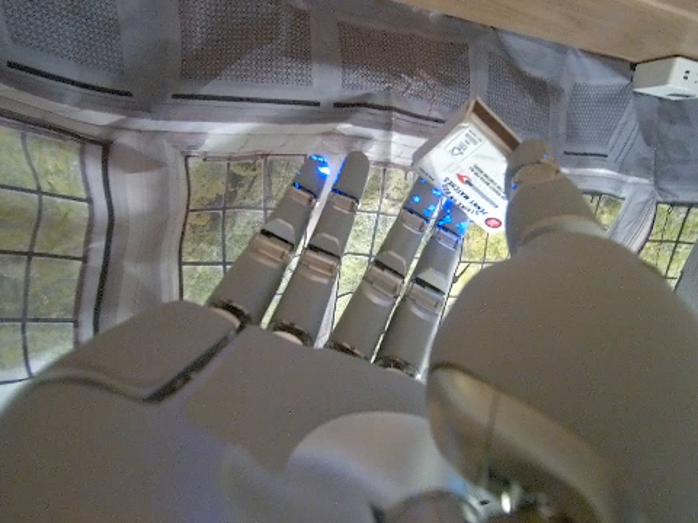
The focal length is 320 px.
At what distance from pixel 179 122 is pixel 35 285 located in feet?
0.814

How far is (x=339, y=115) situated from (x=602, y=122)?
1.824 ft

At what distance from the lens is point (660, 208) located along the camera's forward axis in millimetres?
684

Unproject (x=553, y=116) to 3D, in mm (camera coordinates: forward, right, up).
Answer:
(592, 384, 250)

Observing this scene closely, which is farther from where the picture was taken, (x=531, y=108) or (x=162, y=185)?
(x=531, y=108)

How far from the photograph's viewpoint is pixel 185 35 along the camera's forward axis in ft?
1.417

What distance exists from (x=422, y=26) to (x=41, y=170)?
1.761 feet

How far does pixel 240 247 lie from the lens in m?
0.446

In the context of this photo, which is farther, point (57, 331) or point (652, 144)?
point (652, 144)

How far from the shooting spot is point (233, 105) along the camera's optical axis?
17.40 inches

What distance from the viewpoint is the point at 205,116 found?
0.442 m

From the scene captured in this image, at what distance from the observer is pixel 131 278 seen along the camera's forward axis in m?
0.439

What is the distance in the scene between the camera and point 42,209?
0.424m

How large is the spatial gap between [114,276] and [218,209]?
15.2cm

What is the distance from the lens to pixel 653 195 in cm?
66.9

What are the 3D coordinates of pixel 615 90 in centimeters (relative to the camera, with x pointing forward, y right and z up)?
(61.7, 52.8, 31.1)

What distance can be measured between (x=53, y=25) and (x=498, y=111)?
603 mm

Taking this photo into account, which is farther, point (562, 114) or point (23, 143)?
point (562, 114)

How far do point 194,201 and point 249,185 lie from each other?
3.16 inches

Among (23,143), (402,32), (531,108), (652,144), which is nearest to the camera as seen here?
(23,143)

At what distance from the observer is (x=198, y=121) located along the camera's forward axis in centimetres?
44.2

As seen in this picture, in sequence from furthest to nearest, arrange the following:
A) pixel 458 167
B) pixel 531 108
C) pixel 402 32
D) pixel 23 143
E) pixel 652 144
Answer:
pixel 652 144 → pixel 531 108 → pixel 402 32 → pixel 23 143 → pixel 458 167

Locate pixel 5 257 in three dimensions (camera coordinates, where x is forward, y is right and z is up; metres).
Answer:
(0.401, -0.398, 0.003)
